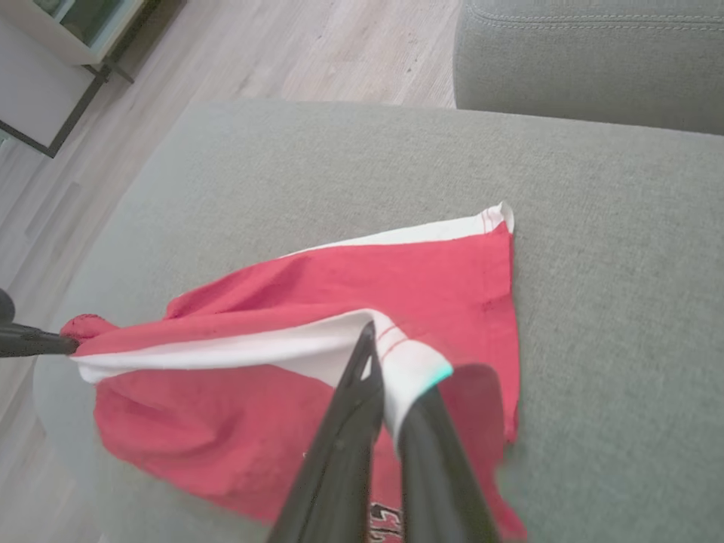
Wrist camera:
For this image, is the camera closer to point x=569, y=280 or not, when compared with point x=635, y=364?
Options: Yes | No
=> No
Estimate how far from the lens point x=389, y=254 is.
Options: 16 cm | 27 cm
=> 27 cm
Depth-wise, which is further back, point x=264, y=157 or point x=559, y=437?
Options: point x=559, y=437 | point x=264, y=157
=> point x=264, y=157
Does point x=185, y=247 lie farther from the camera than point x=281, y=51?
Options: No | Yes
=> No
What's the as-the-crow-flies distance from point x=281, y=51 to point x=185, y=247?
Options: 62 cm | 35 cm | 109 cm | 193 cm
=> 109 cm
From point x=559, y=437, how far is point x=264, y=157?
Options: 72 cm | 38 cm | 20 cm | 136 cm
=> 38 cm
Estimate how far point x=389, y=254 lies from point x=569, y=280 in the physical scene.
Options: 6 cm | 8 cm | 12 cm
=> 12 cm
